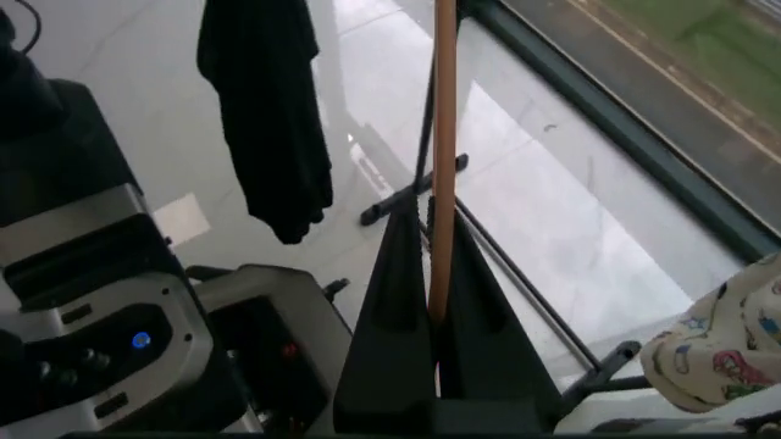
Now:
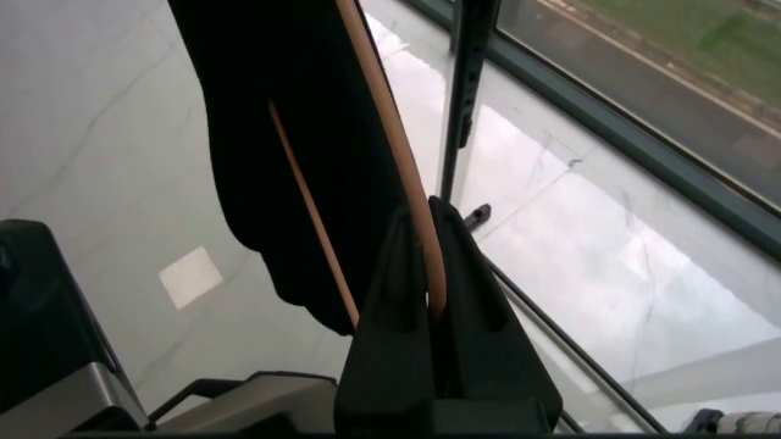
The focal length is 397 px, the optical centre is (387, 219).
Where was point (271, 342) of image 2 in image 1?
[257, 253]
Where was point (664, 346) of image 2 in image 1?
[602, 291]
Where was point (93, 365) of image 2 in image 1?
[127, 185]
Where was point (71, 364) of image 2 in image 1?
[112, 180]
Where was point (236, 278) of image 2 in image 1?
[228, 196]
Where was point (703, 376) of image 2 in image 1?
[631, 317]
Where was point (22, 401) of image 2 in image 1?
[75, 202]
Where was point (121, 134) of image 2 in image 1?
[127, 55]
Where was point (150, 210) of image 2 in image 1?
[152, 128]
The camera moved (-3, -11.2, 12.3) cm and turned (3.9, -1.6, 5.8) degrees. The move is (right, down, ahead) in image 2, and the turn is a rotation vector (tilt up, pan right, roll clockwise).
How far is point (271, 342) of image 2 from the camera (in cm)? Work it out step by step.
In image 1: (257, 253)
Lens distortion: small
With the camera's turn undone = (257, 253) rotated by (-3.9, 1.6, -5.8) degrees = (273, 292)
Parallax in y = 292 - 342 = -50 px
Pixels from centre = 292 - 219 = 73 px
Depth = (focal length * move down - pixels from centre * move ahead) / parallax = (397 * (-11.2) - 73 * 12.3) / (-50) = (-4446.4 - 897.9) / (-50) = -5344.3 / (-50) = 106.9 cm
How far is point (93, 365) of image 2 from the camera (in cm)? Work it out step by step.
In image 1: (127, 185)
Lens distortion: small
With the camera's turn undone = (127, 185) rotated by (-3.9, 1.6, -5.8) degrees = (142, 238)
Parallax in y = 238 - 365 = -127 px
Pixels from centre = 238 - 219 = 19 px
Depth = (focal length * move down - pixels from centre * move ahead) / parallax = (397 * (-11.2) - 19 * 12.3) / (-127) = (-4446.4 - 233.7) / (-127) = -4680.1 / (-127) = 36.9 cm
